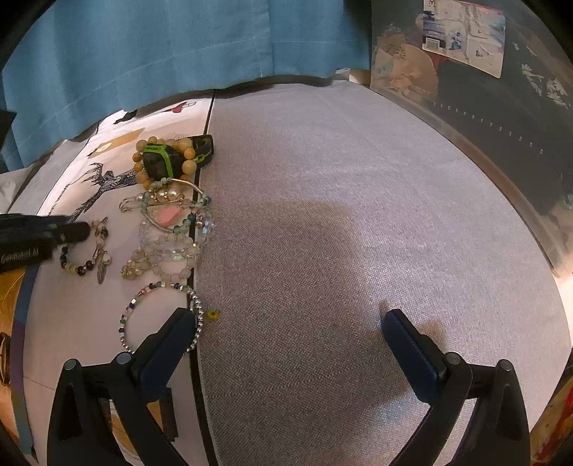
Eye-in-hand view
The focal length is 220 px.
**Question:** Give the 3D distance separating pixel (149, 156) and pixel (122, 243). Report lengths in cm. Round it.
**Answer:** The Euclidean distance from pixel (149, 156) to pixel (122, 243) measures 8cm.

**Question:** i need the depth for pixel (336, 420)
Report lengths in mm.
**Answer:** The distance from the camera to pixel (336, 420) is 76mm.

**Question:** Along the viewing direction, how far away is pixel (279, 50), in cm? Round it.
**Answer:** From the viewpoint of this photo, pixel (279, 50) is 34cm away.

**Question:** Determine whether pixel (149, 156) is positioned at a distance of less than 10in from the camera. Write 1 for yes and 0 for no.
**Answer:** 1

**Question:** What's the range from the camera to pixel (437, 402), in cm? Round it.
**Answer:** Pixel (437, 402) is at a depth of 4cm.

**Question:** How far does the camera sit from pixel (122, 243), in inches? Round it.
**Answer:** The z-distance from the camera to pixel (122, 243) is 6in.

